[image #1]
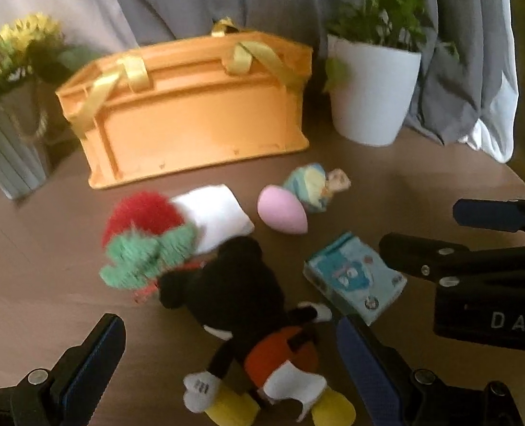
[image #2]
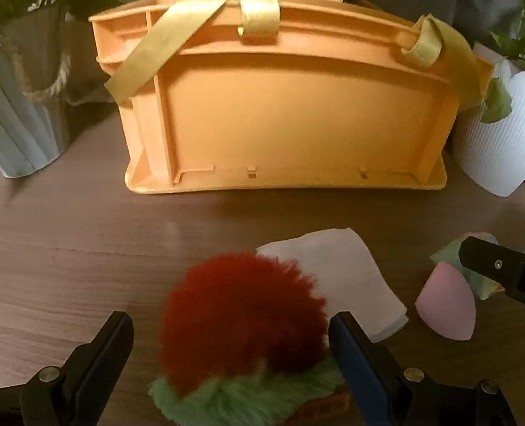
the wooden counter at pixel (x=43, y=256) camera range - 17 centimetres
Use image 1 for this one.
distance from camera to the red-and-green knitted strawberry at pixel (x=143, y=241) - 20 centimetres
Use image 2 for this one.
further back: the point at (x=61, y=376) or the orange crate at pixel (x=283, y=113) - the orange crate at pixel (x=283, y=113)
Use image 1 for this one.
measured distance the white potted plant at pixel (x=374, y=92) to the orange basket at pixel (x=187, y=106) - 24 centimetres
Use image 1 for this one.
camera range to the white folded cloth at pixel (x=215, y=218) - 29 centimetres
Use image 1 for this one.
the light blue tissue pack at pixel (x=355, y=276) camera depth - 21 centimetres
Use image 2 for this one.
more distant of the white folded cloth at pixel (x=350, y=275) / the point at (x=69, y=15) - the point at (x=69, y=15)
